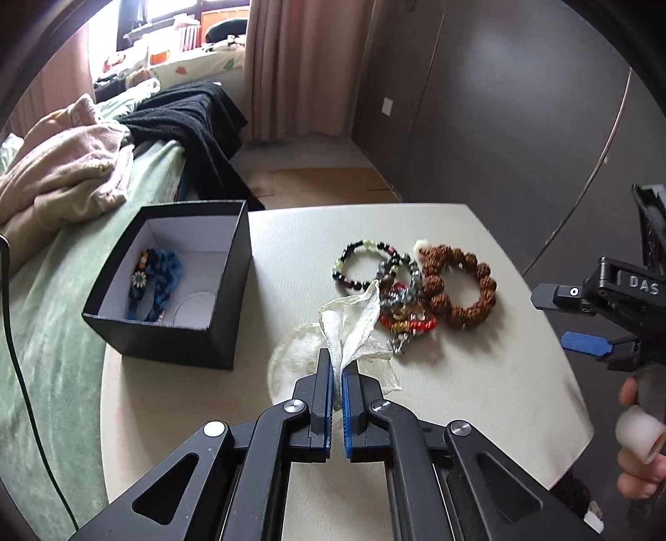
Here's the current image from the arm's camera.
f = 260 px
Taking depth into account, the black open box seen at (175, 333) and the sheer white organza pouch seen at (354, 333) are 3.8 in apart.
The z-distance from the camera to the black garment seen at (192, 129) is 17.8 in.
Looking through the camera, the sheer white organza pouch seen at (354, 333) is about 5.3 in away.
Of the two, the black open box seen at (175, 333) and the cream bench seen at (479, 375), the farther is the cream bench.
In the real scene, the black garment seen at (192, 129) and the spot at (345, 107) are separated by 45.1 in, point to point.
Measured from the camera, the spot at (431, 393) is 6.7 in away.
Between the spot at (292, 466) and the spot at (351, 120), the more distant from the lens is the spot at (351, 120).
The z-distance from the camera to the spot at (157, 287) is 6.9 in.
